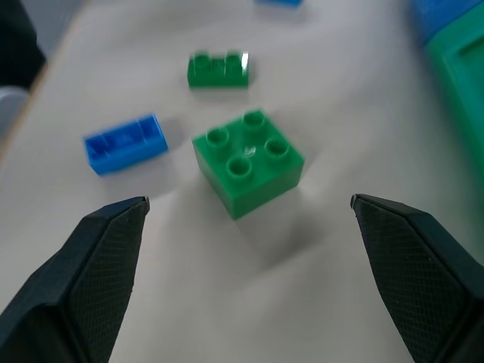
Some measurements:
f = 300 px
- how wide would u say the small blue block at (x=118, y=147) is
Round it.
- About 2 cm.
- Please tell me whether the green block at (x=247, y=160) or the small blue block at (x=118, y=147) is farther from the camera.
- The small blue block.
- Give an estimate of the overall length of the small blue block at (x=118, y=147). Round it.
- About 3 cm.
